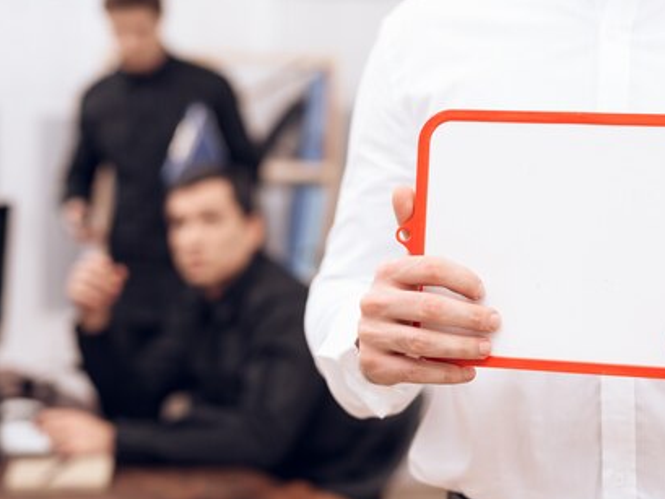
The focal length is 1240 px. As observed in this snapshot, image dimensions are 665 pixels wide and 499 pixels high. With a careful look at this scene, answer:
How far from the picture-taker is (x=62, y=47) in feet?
14.1

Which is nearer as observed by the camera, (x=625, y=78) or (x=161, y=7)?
(x=625, y=78)

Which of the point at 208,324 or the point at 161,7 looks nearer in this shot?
the point at 208,324

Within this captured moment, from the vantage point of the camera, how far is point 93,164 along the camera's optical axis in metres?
3.94

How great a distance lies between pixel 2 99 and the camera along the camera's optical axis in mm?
4286

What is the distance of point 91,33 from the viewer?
170 inches

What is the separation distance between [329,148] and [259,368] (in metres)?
1.95

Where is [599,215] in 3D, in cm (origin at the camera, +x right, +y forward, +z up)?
(20, 92, 3)

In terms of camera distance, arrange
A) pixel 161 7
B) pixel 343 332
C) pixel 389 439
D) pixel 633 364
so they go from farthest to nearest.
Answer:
pixel 161 7, pixel 389 439, pixel 343 332, pixel 633 364

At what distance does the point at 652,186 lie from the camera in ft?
2.97

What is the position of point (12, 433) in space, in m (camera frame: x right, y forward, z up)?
(-0.60, 2.37, -0.35)

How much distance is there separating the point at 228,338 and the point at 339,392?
1.49 metres

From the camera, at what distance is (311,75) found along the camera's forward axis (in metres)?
4.32

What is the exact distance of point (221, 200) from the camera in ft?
8.57

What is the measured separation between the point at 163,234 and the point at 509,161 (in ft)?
9.76

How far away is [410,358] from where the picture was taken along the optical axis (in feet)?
3.06

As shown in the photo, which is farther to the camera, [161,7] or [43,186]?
[43,186]

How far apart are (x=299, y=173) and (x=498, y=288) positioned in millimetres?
3253

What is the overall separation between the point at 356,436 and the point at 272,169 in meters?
1.90

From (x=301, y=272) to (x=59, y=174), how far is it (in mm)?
899

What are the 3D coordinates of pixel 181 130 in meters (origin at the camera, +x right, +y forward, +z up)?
(-0.46, 3.79, 0.36)

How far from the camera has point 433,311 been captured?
0.90 m

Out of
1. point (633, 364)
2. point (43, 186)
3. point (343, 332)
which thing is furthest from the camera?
point (43, 186)
